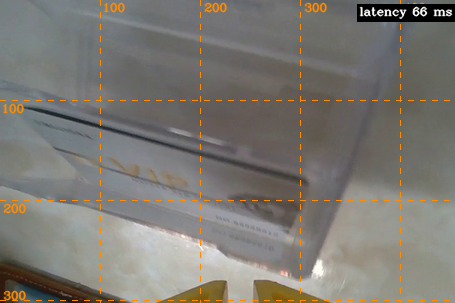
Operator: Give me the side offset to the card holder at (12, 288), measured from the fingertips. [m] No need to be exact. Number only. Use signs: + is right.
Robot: -0.12
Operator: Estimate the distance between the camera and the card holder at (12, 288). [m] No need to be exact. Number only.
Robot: 0.17
